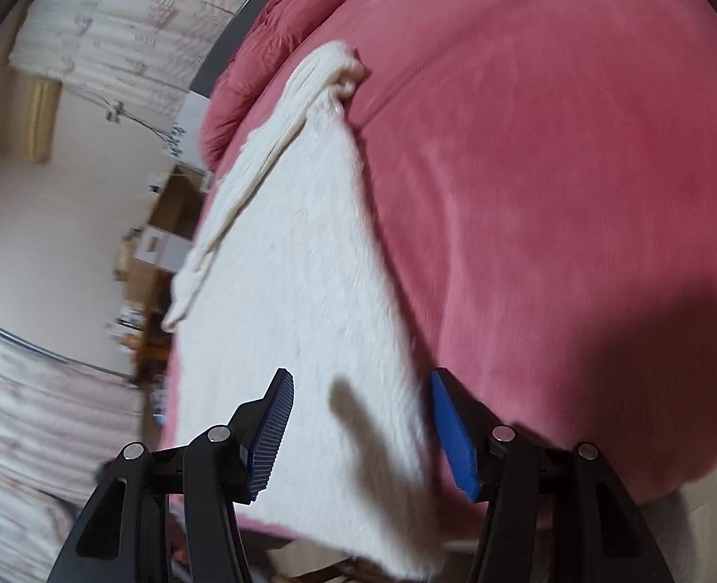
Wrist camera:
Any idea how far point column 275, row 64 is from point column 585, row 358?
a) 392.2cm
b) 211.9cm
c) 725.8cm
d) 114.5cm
d
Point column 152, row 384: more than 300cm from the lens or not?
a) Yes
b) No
b
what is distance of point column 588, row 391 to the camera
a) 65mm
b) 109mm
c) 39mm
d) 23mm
a
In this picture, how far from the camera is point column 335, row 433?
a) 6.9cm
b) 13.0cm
b
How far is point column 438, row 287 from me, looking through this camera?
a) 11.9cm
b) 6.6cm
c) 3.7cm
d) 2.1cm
a
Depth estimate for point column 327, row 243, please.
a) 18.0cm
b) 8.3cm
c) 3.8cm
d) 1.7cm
a
